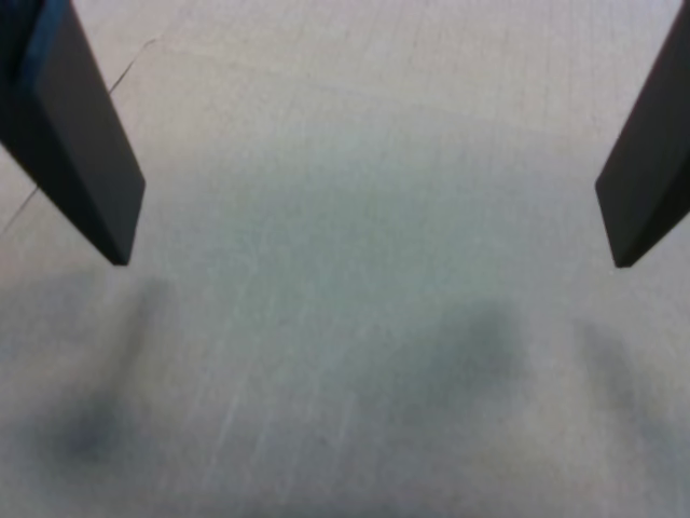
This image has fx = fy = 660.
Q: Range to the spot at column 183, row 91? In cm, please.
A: ~17.1 cm
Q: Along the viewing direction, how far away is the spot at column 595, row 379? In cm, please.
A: ~12.8 cm
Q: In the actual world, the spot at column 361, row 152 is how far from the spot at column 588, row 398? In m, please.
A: ~0.076 m
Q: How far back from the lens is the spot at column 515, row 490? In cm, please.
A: ~11.3 cm
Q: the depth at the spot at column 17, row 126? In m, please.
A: ~0.081 m
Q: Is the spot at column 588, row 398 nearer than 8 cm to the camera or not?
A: no
